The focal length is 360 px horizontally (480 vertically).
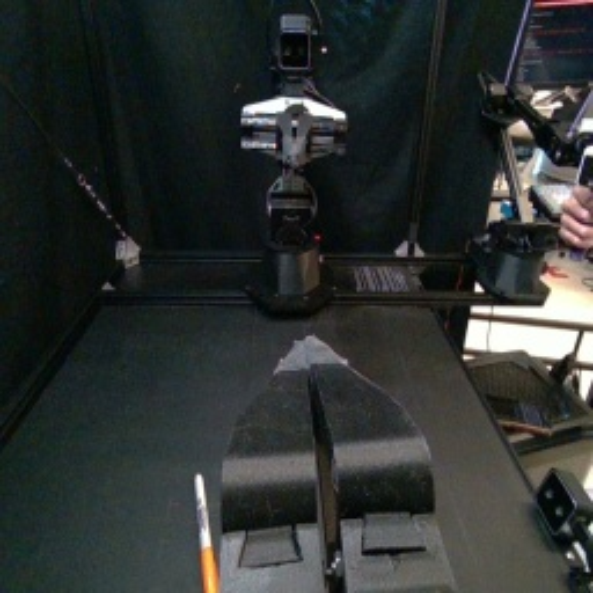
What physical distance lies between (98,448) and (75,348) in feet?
0.755

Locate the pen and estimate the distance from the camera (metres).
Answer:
[205, 531], 0.422 metres

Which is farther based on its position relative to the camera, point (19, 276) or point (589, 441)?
point (589, 441)

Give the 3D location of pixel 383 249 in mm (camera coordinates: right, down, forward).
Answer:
(235, -105, 980)

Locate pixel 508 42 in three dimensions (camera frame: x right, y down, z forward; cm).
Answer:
(48.6, -44.3, 82.1)

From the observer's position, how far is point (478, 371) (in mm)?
927

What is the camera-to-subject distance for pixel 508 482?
1.607 ft

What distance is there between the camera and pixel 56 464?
1.616 ft

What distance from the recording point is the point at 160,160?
909 mm

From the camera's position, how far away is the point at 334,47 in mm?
832

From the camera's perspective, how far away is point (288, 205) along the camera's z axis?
75.4 centimetres

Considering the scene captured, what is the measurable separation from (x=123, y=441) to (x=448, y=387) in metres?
0.525

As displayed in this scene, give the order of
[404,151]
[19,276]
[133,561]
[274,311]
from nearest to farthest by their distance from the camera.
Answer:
1. [133,561]
2. [19,276]
3. [274,311]
4. [404,151]

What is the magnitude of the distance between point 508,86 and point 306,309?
0.602 m

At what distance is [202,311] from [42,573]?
1.463 ft

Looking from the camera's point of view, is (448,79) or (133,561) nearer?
(133,561)

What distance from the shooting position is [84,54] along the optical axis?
30.35 inches

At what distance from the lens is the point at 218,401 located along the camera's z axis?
589 millimetres
